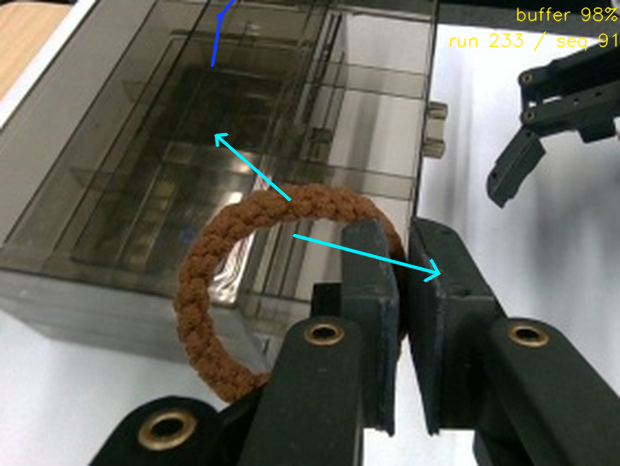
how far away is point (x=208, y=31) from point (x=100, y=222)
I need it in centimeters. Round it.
15
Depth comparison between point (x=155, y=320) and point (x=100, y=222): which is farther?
point (x=100, y=222)
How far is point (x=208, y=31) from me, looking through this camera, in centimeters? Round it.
34
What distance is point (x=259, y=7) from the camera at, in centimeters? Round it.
33
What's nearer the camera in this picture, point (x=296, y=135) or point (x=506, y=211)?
point (x=296, y=135)
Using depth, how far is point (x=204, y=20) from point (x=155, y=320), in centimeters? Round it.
22
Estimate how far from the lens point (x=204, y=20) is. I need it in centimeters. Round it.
33
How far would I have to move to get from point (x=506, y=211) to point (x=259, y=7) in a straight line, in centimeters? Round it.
22
